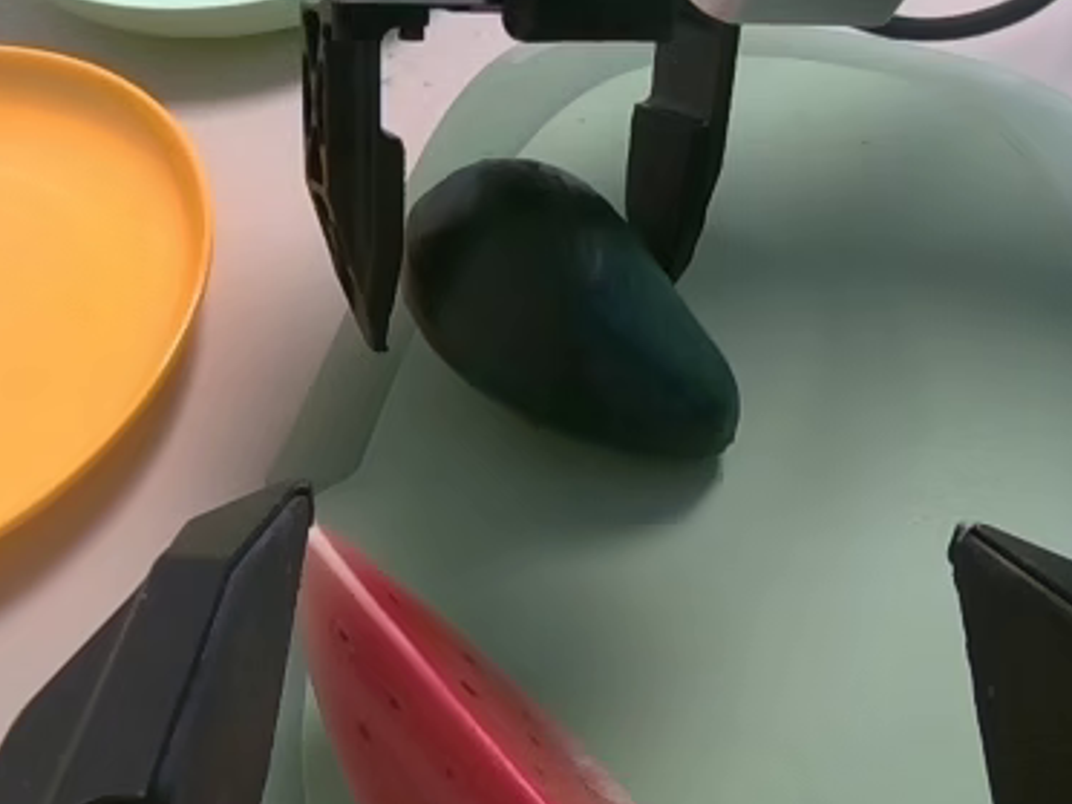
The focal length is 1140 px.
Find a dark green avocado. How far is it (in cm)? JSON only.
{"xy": [534, 292], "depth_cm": 27.2}
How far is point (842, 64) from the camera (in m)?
0.37
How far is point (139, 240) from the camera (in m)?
0.35
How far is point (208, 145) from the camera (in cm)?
37.4
